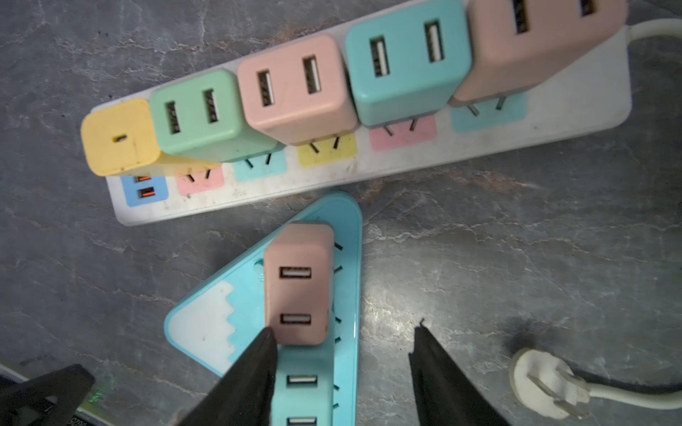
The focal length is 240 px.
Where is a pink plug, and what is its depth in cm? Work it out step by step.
Position in the image: (299, 284)
Edges: (264, 282), (332, 285)
Span in pixels = √((332 - 264)² + (285 - 282)²) = 68 px
Actual span ≈ 2.8 cm
Distance from the camera = focal length × actual span / span in pixels = 240 × 2.8 / 68 = 9.9 cm
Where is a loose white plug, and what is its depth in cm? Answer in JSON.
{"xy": [542, 383], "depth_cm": 13.3}
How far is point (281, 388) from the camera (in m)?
0.098
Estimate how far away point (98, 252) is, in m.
0.206
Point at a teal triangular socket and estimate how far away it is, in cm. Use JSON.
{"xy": [343, 258], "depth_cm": 13.4}
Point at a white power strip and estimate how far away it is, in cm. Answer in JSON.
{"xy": [553, 121], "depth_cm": 11.6}
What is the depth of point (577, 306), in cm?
15.0
